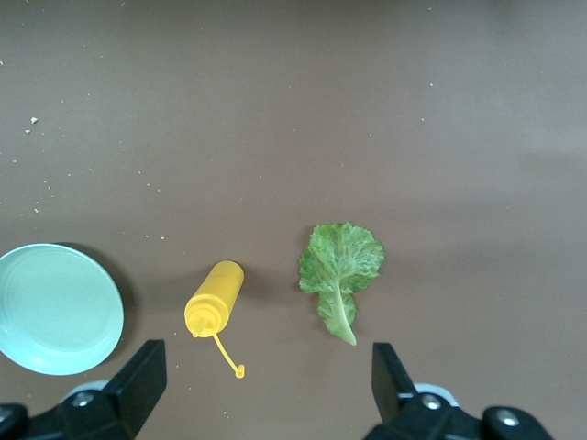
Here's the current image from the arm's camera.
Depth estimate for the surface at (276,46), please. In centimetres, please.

45.8

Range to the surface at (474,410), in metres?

0.561

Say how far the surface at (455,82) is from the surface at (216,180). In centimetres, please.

34.6

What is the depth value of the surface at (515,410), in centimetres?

9.8

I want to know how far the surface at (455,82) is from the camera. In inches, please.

18.4

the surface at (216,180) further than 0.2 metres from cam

yes

